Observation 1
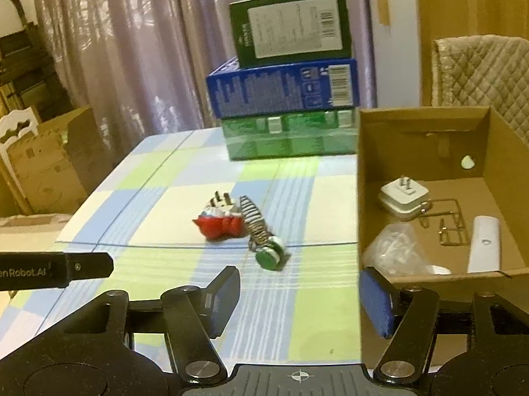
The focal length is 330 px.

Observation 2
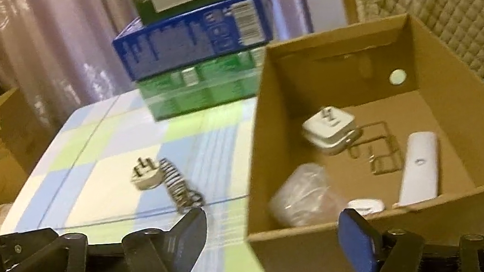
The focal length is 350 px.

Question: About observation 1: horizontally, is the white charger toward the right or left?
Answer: right

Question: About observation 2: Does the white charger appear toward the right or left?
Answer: right

